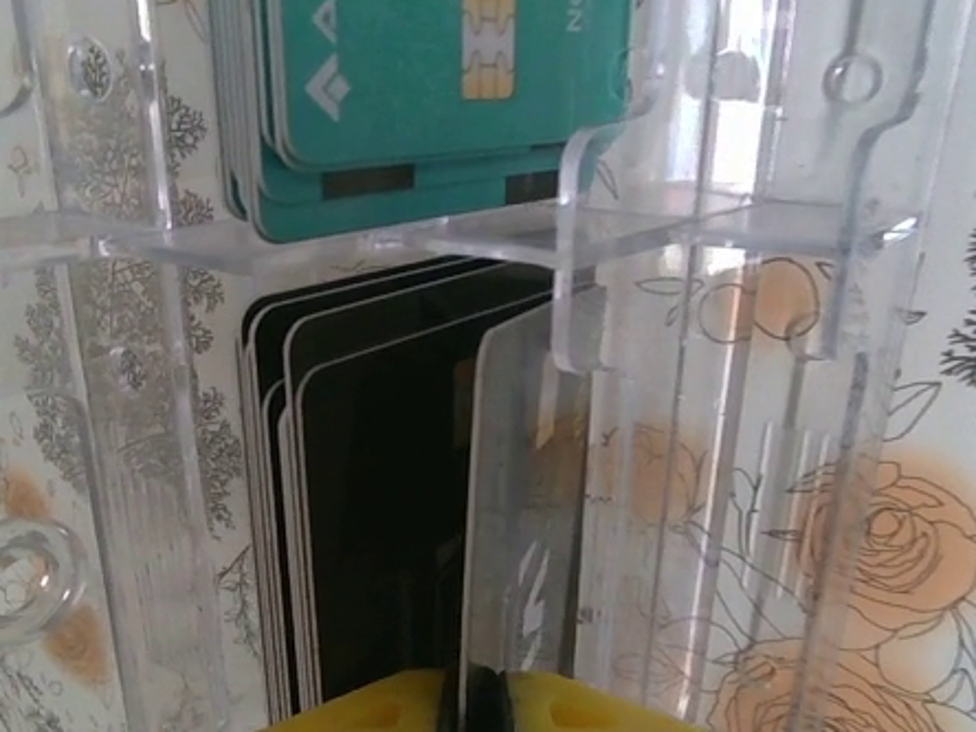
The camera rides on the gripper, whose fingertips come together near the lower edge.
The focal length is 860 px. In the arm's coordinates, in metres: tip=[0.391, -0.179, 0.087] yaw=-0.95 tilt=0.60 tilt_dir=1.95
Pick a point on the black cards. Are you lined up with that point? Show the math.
Black cards: at (376, 506)
Going straight down, the gripper lands at: (694, 489)
Offset right in the image ≈ -0.013 m
Offset up in the image ≈ 0.022 m
Image right, in the arm's axes = (cos(yaw), sin(yaw)) = (cos(-0.95), sin(-0.95)) = (0.582, -0.813)
Image up, in the arm's axes = (-sin(yaw), cos(yaw)) = (0.813, 0.582)
Move = offset right × image right + offset up × image up = -0.013 × (0.582, -0.813) + 0.022 × (0.813, 0.582) = (0.010, 0.023) m
Target = tip + move = (0.391, -0.179) + (0.010, 0.023) = (0.401, -0.156) m
Length of the move = √(0.010² + 0.023²) = 0.025 m
Lined up (within 0.02 m)? 0.025 ≥ 0.02, so no
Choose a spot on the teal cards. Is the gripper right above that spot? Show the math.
Teal cards: at (431, 25)
Going straight down, the gripper lands at: (694, 489)
Offset right in the image ≈ -0.010 m
Offset up in the image ≈ 0.071 m
Image right, in the arm's axes = (cos(yaw), sin(yaw)) = (cos(-0.95), sin(-0.95)) = (0.582, -0.813)
Image up, in the arm's axes = (-sin(yaw), cos(yaw)) = (0.813, 0.582)
Move = offset right × image right + offset up × image up = -0.010 × (0.582, -0.813) + 0.071 × (0.813, 0.582) = (0.052, 0.049) m
Target = tip + move = (0.391, -0.179) + (0.052, 0.049) = (0.443, -0.130) m
Length of the move = √(0.052² + 0.049²) = 0.071 m
Lined up (within 0.02 m)? 0.071 ≥ 0.02, so no
